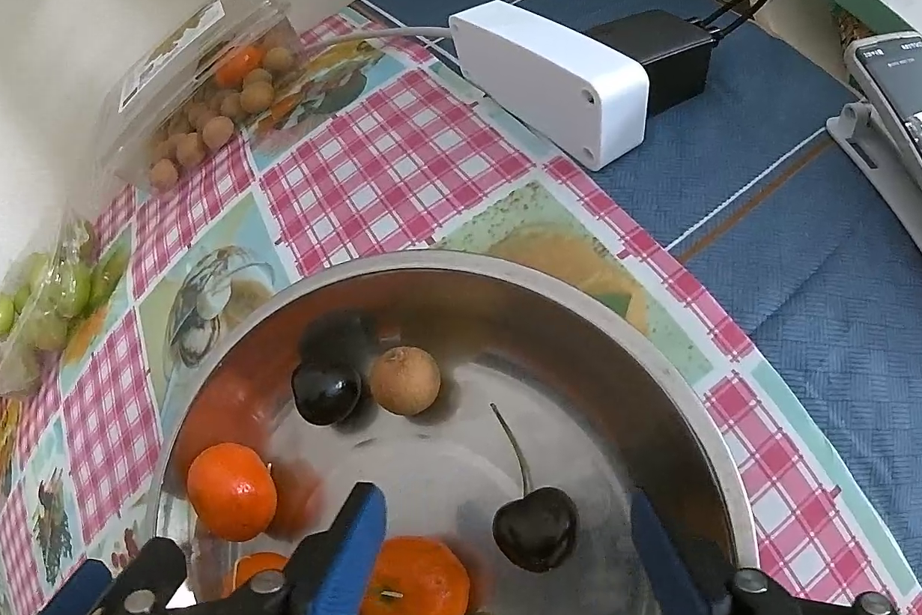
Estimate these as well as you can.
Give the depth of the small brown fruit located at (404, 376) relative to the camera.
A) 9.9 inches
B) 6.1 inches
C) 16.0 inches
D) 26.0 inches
B

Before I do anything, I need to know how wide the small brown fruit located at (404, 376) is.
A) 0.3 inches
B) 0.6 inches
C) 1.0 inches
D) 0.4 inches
C

